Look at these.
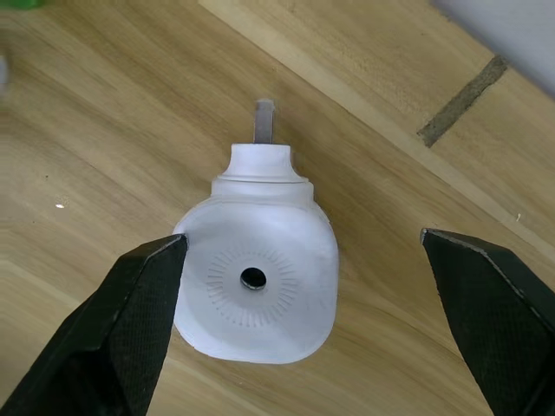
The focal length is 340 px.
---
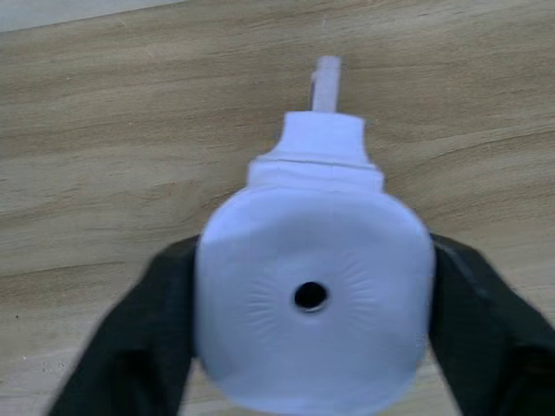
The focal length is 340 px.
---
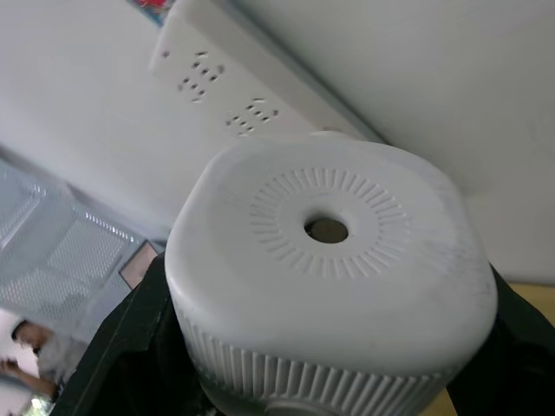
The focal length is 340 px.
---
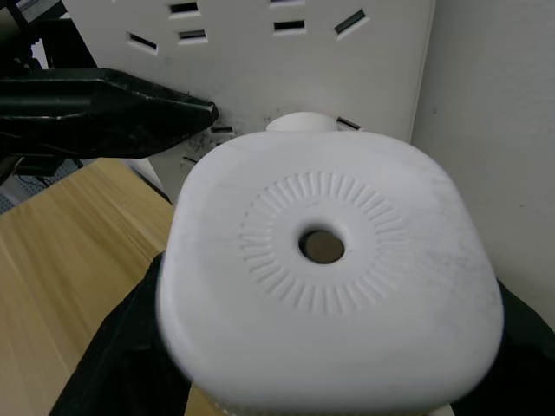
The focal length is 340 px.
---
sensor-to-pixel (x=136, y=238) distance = 41.2 cm.
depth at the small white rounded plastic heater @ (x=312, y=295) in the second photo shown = 8.2 cm.
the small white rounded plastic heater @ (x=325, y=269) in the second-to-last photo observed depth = 6.2 cm.
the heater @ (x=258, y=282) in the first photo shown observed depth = 10.5 cm.
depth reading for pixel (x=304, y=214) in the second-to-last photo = 7.2 cm.
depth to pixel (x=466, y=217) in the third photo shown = 6.9 cm.
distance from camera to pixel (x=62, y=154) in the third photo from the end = 11.1 cm.
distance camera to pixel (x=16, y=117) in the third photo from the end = 11.2 cm.
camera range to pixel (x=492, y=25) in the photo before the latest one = 14.0 cm.
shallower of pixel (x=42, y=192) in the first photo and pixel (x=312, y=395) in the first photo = Pixel (x=42, y=192) in the first photo.
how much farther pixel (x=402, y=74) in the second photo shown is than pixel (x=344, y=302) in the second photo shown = 3.1 cm.
